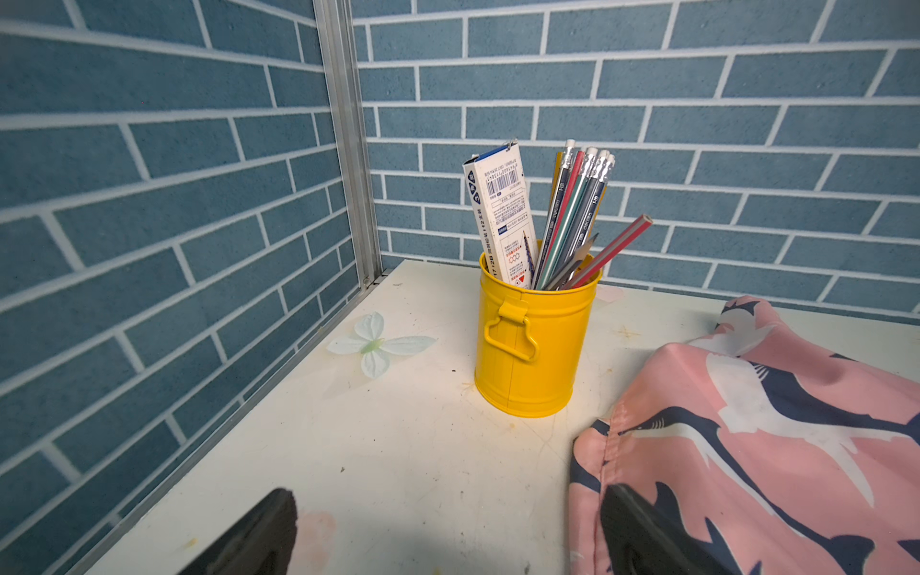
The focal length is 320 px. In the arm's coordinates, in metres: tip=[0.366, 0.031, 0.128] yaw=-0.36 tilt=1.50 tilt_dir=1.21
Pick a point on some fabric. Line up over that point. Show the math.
Fabric: pixel (758, 434)
Spot straight below the gripper: below the image
Gap right in the image ≈ 0.219 m
Gap up in the image ≈ 0.093 m
Image right, in the arm's axes = (cos(yaw), sin(yaw)) = (cos(-0.36), sin(-0.36)) = (0.936, -0.352)
Image up, in the arm's axes = (-sin(yaw), cos(yaw)) = (0.352, 0.936)
Move = gap right × image right + gap up × image up = 0.219 × (0.936, -0.352) + 0.093 × (0.352, 0.936) = (0.238, 0.010) m
Target = tip + move = (0.366, 0.031) + (0.238, 0.010) = (0.604, 0.041) m
Length of the move = √(0.238² + 0.010²) = 0.238 m
Lined up to begin with (within 0.02 m)? 0.238 ≥ 0.02, so no
